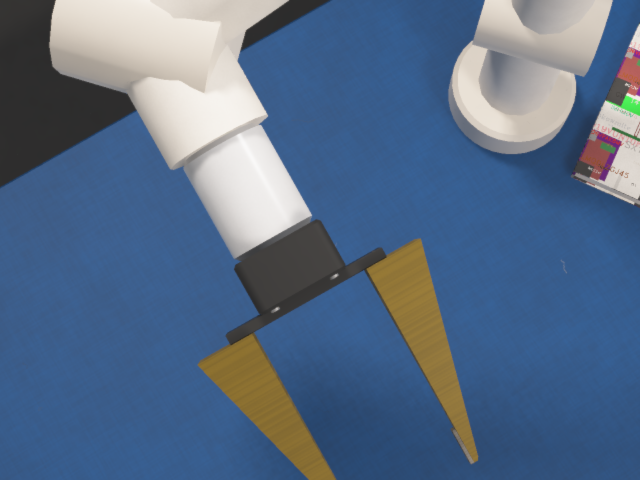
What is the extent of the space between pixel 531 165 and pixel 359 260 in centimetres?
41.6

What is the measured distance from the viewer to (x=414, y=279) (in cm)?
65.3

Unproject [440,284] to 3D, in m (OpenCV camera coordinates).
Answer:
(0.095, 0.035, 1.007)

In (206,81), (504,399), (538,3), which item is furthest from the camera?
(504,399)

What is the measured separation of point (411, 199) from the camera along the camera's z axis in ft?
3.37

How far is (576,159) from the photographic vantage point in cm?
103.9

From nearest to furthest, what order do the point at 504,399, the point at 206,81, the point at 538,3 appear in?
the point at 206,81
the point at 538,3
the point at 504,399

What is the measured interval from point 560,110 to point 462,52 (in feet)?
0.30

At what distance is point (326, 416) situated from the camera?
3.198 ft

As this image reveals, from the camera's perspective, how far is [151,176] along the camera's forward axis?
3.377ft

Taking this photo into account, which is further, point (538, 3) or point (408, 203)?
point (408, 203)

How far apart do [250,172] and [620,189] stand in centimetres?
46.6

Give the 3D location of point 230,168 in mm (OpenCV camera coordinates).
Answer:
(-45, -36, 640)

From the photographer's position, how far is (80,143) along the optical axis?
1036mm

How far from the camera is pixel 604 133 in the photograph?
1.03m

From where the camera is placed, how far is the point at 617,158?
1025 mm

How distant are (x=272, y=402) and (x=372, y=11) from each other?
1.671ft

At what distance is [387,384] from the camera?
3.224ft

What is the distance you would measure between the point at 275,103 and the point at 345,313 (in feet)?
0.61

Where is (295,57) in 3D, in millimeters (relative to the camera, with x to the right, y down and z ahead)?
(-20, -152, 1062)

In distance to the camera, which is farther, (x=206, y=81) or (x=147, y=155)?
(x=147, y=155)

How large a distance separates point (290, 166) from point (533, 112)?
19.9cm
